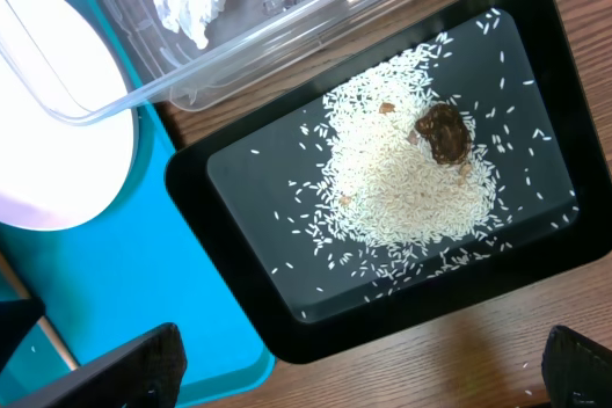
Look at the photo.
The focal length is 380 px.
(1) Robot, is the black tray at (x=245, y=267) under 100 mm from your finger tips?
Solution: no
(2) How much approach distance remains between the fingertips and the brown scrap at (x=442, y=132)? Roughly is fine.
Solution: 7 in.
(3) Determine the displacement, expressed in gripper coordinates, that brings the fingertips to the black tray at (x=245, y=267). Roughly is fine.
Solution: Move the gripper 4 in to the left, 4 in down and 7 in forward.
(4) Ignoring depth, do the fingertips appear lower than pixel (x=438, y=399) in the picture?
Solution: No.
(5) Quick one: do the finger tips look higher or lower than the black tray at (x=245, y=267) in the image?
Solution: In the image, the finger tips appear lower than the black tray at (x=245, y=267).
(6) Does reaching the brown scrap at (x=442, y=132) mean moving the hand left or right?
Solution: Right, no doubt.
